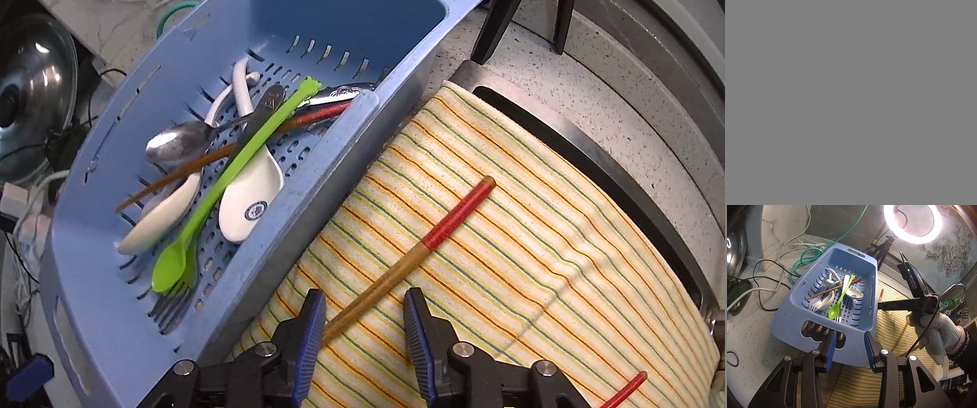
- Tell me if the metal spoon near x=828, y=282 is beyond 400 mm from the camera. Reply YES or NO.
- NO.
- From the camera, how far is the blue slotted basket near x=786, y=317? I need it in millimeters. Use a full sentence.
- The distance between the camera and the blue slotted basket near x=786, y=317 comes out to 130 mm.
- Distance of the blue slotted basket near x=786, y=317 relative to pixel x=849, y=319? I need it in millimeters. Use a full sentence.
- The estimated distance from the blue slotted basket near x=786, y=317 to pixel x=849, y=319 is 160 mm.
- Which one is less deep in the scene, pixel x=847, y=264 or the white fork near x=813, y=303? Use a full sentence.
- When pixel x=847, y=264 and the white fork near x=813, y=303 are compared by distance to the camera, the closer is the white fork near x=813, y=303.
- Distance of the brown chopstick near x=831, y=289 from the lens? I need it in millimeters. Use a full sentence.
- Seen from the camera, the brown chopstick near x=831, y=289 lies at a depth of 251 mm.
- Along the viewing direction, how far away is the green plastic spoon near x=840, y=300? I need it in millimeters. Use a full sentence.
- Relative to the camera, the green plastic spoon near x=840, y=300 sits at a depth of 249 mm.
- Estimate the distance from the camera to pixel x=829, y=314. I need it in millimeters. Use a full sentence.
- From the viewpoint of this photo, pixel x=829, y=314 is 231 mm away.
